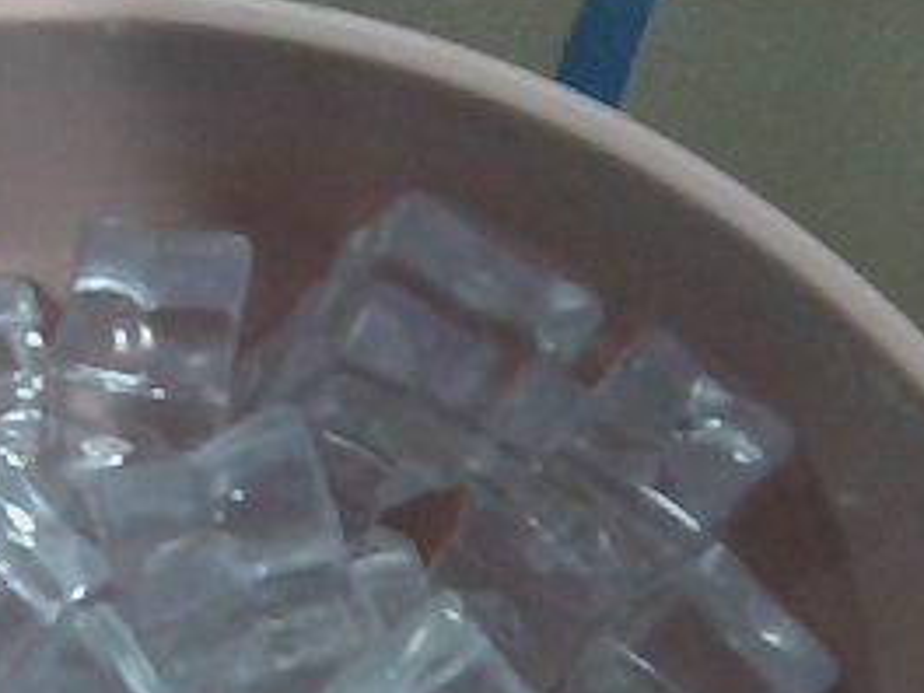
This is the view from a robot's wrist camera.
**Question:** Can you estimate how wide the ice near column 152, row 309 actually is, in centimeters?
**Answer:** 2.1

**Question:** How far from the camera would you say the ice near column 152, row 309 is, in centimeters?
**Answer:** 18.1

